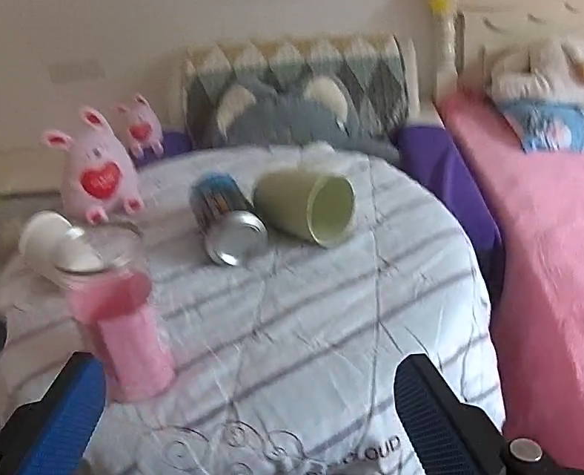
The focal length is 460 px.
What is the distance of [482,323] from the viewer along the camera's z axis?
0.438 m

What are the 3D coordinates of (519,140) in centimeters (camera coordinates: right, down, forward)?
(60.8, -25.4, 108.9)

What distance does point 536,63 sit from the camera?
1138 mm

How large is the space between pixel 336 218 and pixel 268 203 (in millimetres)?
78

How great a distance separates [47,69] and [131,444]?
1698mm

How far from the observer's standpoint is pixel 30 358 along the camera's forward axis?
1.226 ft

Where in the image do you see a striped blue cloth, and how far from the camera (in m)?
(331, 327), 0.388 m

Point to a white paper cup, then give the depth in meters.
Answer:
(50,242), 0.447 meters

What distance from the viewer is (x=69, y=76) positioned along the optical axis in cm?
153.9

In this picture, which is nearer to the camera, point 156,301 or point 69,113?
point 156,301

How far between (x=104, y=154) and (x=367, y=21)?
1.066 m

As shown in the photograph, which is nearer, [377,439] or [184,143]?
[377,439]

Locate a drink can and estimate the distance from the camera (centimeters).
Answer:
[227, 220], 45.9 centimeters

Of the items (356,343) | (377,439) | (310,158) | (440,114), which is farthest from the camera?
(440,114)

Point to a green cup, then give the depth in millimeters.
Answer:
(310, 205), 465 millimeters

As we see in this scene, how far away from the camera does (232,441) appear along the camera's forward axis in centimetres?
30.6

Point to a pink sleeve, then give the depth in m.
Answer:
(124, 320), 0.296 m

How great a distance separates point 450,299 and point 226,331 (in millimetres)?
211

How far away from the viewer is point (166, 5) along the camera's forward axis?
1368 mm

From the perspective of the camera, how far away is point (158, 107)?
4.673 feet

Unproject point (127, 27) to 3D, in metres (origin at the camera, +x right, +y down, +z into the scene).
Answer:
(-0.567, -0.745, 1.421)

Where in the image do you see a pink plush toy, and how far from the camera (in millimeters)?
(98,171), 573 millimeters

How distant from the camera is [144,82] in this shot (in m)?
1.530
